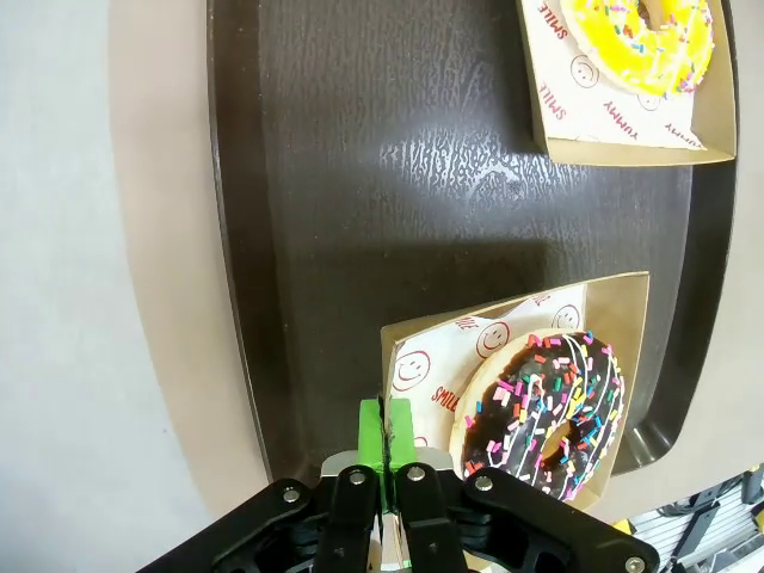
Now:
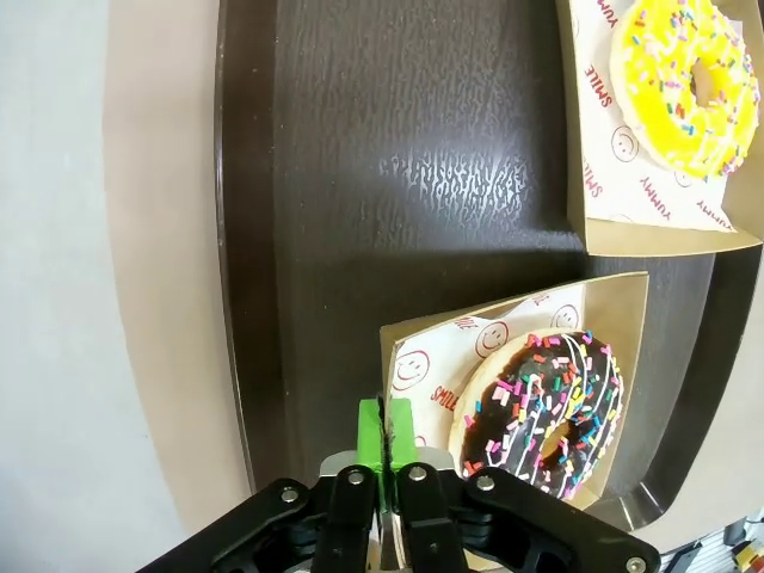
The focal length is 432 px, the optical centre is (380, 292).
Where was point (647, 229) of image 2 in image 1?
[614, 147]
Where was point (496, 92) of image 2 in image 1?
[456, 32]
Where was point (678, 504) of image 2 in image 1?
[687, 444]
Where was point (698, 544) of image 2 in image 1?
[716, 504]
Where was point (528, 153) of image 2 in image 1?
[492, 84]
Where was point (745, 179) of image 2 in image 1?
[710, 100]
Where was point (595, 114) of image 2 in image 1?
[551, 44]
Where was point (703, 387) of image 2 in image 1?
[696, 311]
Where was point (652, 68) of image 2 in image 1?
out of view
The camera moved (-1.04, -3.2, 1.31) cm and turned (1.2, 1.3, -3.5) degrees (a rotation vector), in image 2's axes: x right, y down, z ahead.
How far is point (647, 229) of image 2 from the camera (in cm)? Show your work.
Same point in image 1: (614, 147)
Lens distortion: too large to triangulate
Depth: about 18.0 cm
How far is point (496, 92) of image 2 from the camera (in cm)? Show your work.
Same point in image 1: (456, 32)
Lens distortion: too large to triangulate
Depth: about 17.3 cm
